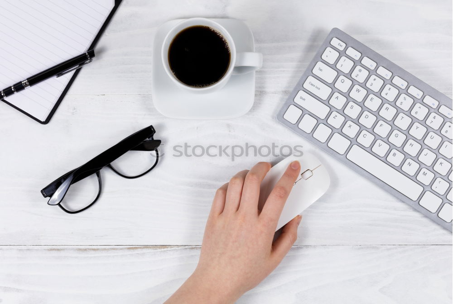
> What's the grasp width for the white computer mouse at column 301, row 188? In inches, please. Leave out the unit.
2.2
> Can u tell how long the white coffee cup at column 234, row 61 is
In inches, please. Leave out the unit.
3.9
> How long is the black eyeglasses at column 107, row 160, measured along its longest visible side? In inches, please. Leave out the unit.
5.5
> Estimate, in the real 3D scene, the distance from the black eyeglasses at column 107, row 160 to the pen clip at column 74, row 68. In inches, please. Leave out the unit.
4.4
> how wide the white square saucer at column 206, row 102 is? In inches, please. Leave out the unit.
4.4
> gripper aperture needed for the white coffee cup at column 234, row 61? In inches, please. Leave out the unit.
2.7
